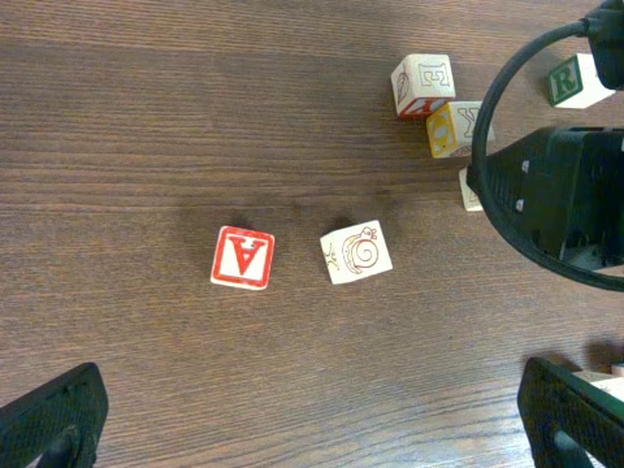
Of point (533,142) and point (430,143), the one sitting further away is point (430,143).
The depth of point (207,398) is 24.1 centimetres.
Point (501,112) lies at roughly 32.3 centimetres from the camera.
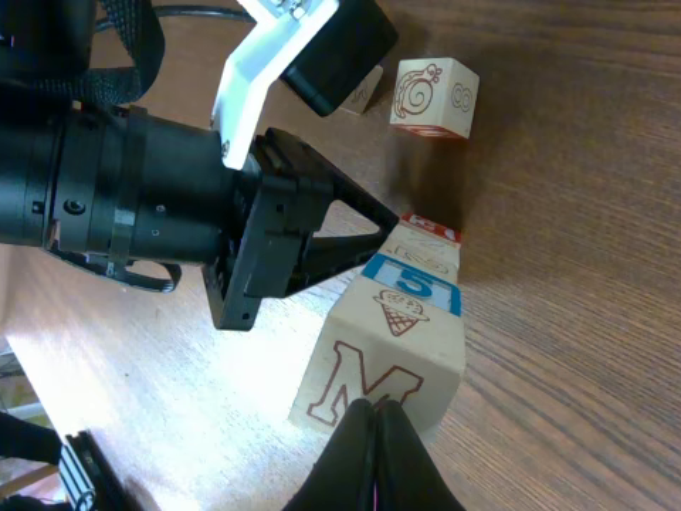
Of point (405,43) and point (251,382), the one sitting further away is point (251,382).
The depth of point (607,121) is 18.4 centimetres.
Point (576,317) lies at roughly 19.3 centimetres from the camera.
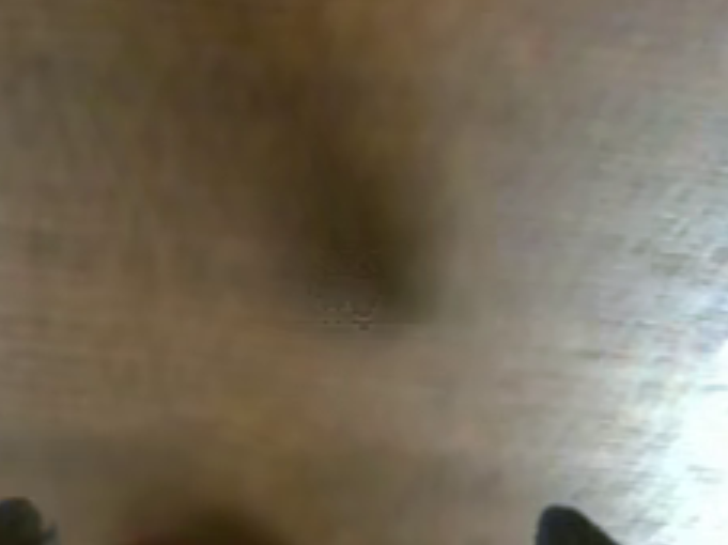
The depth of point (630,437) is 11.9 centimetres.
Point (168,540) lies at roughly 12.7 centimetres from the camera.
